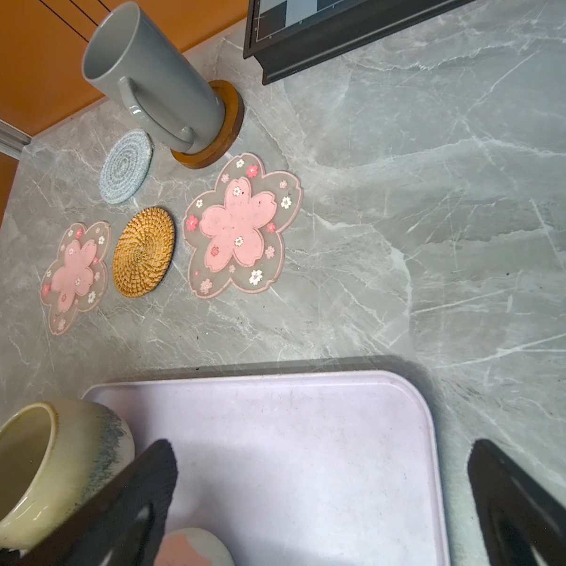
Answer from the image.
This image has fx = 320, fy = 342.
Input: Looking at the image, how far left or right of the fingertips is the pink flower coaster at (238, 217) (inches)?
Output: Approximately 3.6 inches left.
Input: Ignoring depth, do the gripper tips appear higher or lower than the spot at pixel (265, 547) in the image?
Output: The gripper tips are higher in the image.
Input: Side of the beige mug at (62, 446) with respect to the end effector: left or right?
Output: Left, that's it.
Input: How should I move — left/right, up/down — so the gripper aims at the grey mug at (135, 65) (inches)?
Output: Shift it 6.6 inches left and 4.7 inches up.
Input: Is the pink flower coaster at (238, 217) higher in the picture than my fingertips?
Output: Yes.
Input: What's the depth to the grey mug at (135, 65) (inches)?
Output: Somewhere near 11.1 inches.
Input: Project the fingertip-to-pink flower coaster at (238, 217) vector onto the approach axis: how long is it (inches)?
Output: Around 10.4 inches forward.
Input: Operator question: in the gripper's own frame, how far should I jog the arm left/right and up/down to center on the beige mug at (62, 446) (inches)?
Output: Move the gripper 7.7 inches left and 4.9 inches down.
